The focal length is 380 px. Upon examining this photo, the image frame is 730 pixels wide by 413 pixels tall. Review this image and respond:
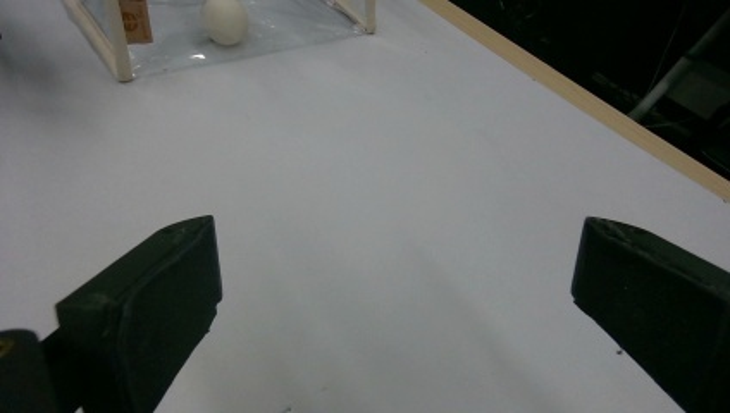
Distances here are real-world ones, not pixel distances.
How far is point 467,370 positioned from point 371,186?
0.418 feet

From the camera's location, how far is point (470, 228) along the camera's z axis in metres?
0.249

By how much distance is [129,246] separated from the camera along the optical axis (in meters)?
0.197

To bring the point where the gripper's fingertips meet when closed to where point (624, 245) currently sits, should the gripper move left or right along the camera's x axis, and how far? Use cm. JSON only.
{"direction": "right", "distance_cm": 4.4}

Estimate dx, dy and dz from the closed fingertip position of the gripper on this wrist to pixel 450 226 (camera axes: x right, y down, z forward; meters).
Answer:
(0.048, 0.007, 0.134)

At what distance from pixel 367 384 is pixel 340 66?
0.906ft

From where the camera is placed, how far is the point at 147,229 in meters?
0.205

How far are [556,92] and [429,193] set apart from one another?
260 mm

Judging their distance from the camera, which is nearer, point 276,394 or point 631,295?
point 631,295

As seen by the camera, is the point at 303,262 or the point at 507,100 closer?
the point at 303,262

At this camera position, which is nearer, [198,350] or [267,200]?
[198,350]

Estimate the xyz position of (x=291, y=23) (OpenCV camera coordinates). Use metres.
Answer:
(-0.075, -0.189, 0.386)

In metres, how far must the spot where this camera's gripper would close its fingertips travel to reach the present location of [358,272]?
0.105

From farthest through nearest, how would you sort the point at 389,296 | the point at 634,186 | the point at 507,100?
the point at 507,100 > the point at 634,186 > the point at 389,296

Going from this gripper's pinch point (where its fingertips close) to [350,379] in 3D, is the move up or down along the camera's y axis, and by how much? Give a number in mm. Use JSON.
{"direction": "down", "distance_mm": 75}

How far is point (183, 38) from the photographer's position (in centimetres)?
33.1

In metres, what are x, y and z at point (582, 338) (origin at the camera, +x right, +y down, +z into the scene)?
(0.124, 0.075, 0.211)

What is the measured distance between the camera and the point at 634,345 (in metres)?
0.075

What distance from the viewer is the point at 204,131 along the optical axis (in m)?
0.262

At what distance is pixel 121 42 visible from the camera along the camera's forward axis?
0.852 ft

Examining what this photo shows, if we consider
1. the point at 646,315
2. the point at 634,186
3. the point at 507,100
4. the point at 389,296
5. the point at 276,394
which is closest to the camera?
the point at 646,315

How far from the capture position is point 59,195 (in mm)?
209

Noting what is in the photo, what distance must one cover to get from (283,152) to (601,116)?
1.146 feet

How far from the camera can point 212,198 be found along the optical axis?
0.227 m

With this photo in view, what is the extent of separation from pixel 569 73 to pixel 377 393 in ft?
5.873

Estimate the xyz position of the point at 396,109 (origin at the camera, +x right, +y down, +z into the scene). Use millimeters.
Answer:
(28, -83, 320)

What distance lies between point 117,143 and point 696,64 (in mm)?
1637
